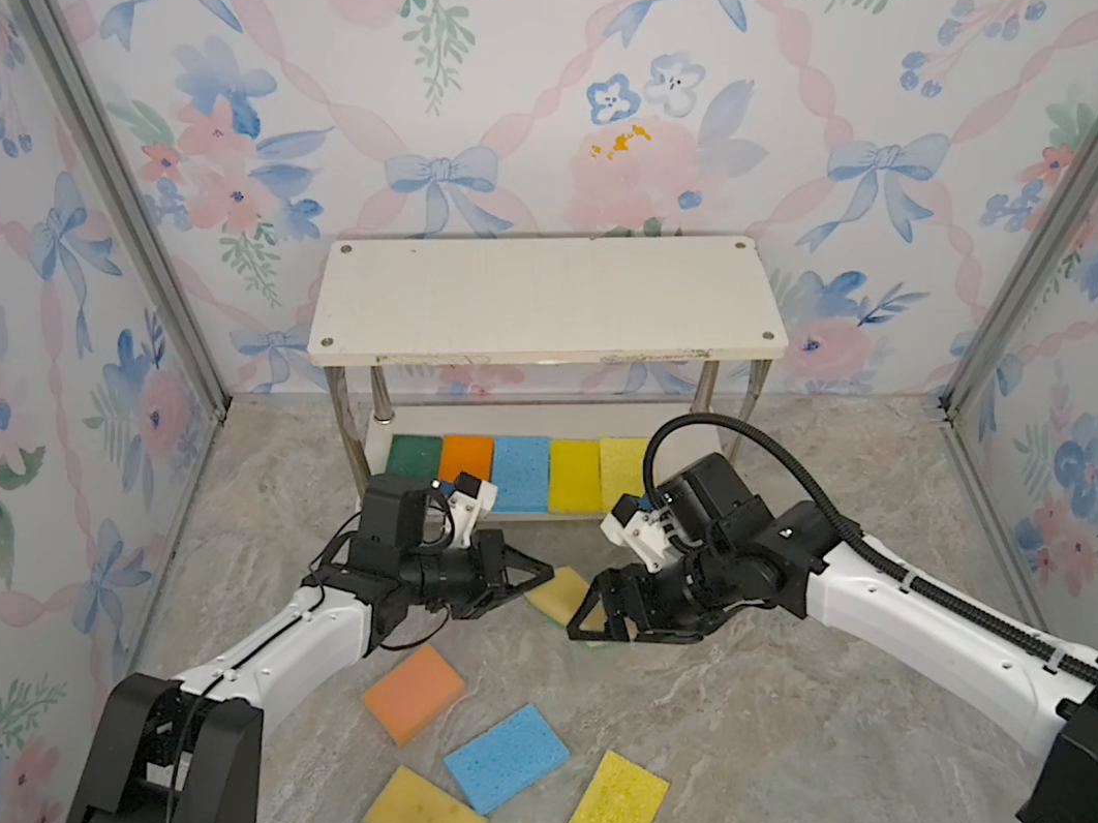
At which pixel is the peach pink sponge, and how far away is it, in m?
(412, 697), 0.909 m
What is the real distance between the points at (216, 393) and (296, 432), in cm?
16.0
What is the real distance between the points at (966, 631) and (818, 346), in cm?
77.5
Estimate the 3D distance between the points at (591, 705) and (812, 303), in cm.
66.0
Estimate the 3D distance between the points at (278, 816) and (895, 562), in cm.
68.1
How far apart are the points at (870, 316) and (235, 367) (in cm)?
97.8
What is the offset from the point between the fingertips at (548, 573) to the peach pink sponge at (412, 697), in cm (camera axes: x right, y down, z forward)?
-16.0, 15.4, 6.6
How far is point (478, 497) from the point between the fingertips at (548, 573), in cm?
11.3
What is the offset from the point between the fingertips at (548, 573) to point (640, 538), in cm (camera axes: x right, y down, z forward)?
9.1, -4.4, -7.6
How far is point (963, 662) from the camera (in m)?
0.496
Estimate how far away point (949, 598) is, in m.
0.519
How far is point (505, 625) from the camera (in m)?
0.984
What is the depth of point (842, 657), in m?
0.960
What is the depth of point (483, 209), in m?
1.023
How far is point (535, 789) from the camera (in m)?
0.848
